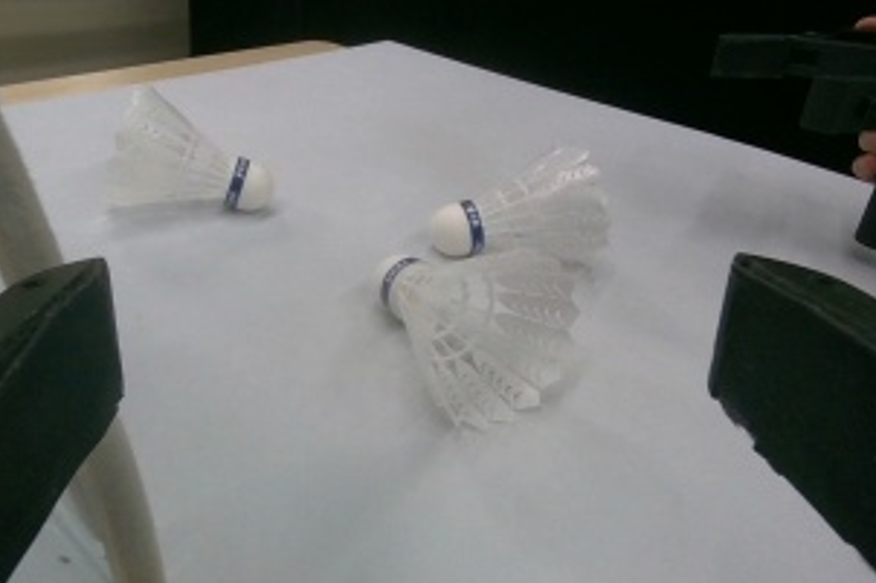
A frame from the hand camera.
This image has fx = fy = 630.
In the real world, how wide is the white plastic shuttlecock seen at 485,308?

About 5.8 centimeters, judging by the image.

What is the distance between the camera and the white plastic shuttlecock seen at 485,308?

Its depth is about 24.3 centimeters.

